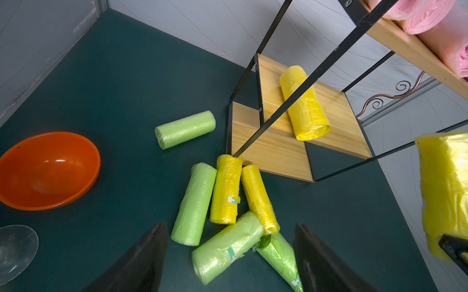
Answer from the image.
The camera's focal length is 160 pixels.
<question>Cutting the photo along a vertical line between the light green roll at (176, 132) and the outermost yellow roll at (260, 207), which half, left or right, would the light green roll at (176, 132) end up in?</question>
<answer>Left</answer>
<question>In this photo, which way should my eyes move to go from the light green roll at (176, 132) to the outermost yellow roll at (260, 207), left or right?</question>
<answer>Right</answer>
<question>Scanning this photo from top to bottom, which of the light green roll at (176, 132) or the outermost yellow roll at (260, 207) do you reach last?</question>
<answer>The outermost yellow roll</answer>
